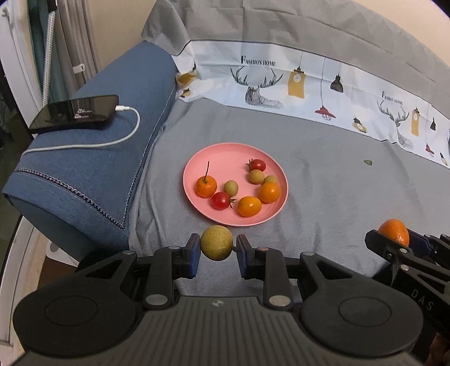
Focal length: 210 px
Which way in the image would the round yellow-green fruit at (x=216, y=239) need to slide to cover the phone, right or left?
left
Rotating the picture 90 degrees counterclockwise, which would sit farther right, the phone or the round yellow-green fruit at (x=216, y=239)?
the round yellow-green fruit
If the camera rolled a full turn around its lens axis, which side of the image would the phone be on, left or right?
left
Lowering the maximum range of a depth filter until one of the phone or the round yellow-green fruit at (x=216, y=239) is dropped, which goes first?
the phone
